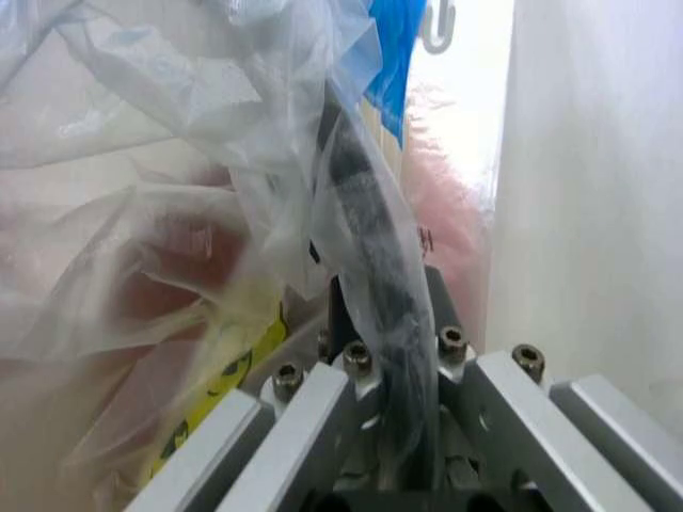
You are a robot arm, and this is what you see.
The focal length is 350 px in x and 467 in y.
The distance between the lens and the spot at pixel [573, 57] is twelve inches.
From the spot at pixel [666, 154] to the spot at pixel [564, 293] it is five inches.
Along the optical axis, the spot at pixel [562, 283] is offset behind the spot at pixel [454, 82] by four inches.
